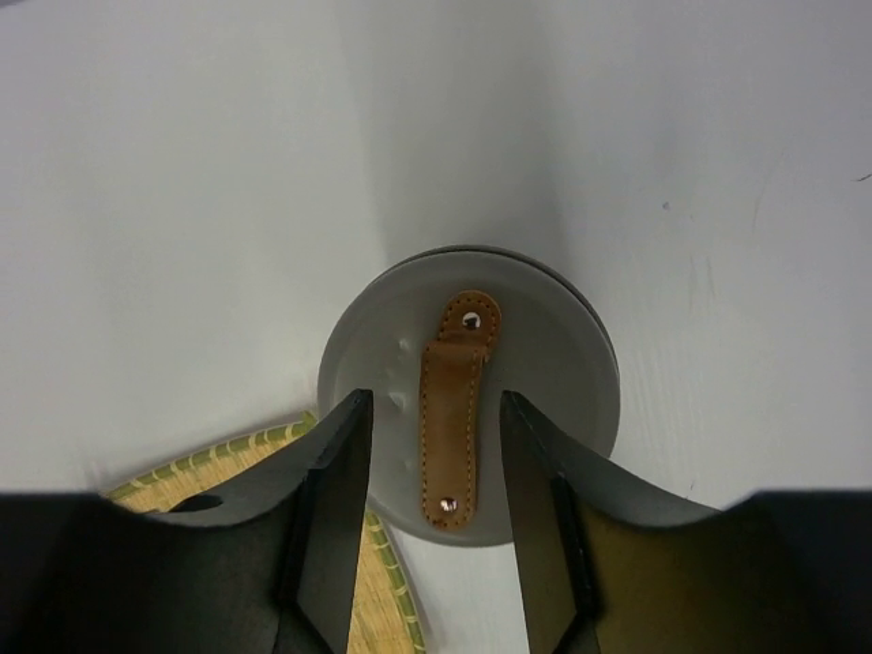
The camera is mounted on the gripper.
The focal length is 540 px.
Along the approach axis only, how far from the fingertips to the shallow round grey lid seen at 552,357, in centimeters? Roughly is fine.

The shallow round grey lid seen at 552,357 is 2 cm ahead.

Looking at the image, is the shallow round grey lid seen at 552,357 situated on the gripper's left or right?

Confirmed: right.

